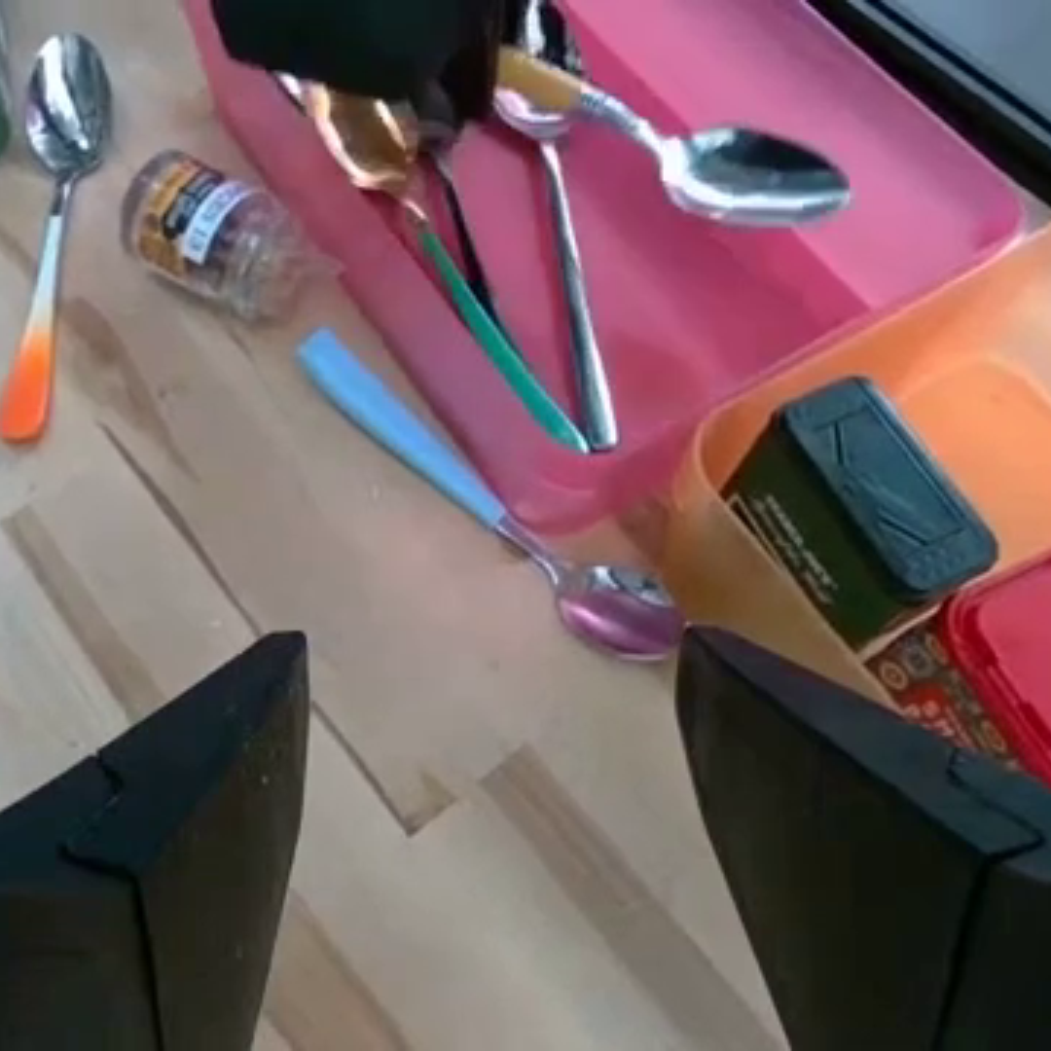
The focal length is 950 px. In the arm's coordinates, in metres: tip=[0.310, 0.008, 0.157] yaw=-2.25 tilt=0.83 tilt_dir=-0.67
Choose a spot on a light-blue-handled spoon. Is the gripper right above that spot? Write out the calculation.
Light-blue-handled spoon: pixel (620, 614)
Going straight down, the gripper lands at: (467, 868)
Gap right in the picture ≈ 0.046 m
Gap up in the picture ≈ 0.070 m
Picture right, in the arm's axes = (cos(yaw), sin(yaw)) = (cos(-2.25), sin(-2.25)) = (-0.628, -0.778)
Picture up, in the arm's axes = (-sin(yaw), cos(yaw)) = (0.778, -0.628)
Move = gap right · picture right + gap up · picture up = 0.046 · (-0.628, -0.778) + 0.070 · (0.778, -0.628) = (0.026, -0.080) m
Target = tip + move = (0.310, 0.008) + (0.026, -0.080) = (0.336, -0.072) m
Length of the move = √(0.026² + (-0.080)²) = 0.084 m
Lined up (within 0.02 m)? 0.084 ≥ 0.02, so no
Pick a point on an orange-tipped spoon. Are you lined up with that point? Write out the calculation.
Orange-tipped spoon: pixel (68, 89)
Going straight down, the gripper lands at: (467, 868)
Gap right in the picture ≈ -0.147 m
Gap up in the picture ≈ 0.272 m
Picture right, in the arm's axes = (cos(yaw), sin(yaw)) = (cos(-2.25), sin(-2.25)) = (-0.628, -0.778)
Picture up, in the arm's axes = (-sin(yaw), cos(yaw)) = (0.778, -0.628)
Move = gap right · picture right + gap up · picture up = -0.147 · (-0.628, -0.778) + 0.272 · (0.778, -0.628) = (0.304, -0.056) m
Target = tip + move = (0.310, 0.008) + (0.304, -0.056) = (0.614, -0.048) m
Length of the move = √(0.304² + (-0.056)²) = 0.309 m
Lined up (within 0.02 m)? 0.309 ≥ 0.02, so no
